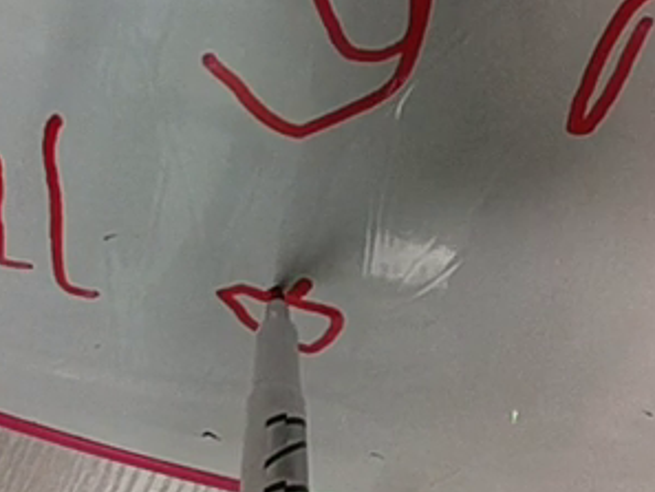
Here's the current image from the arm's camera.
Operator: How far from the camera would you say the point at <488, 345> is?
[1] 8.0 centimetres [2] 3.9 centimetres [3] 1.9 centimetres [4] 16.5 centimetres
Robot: 4
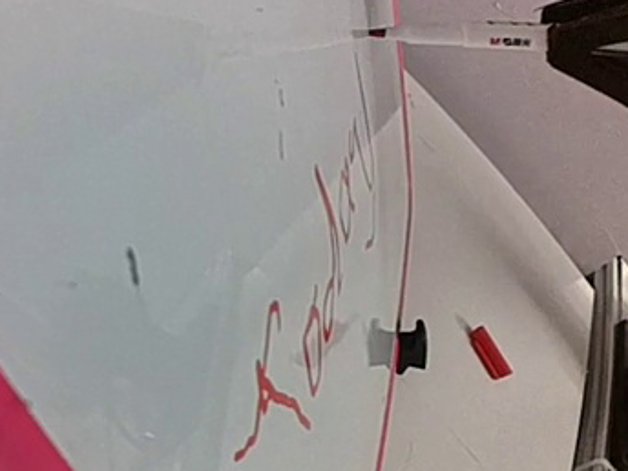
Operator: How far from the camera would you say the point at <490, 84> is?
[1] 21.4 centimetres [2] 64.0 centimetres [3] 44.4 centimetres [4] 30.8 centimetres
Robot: 2
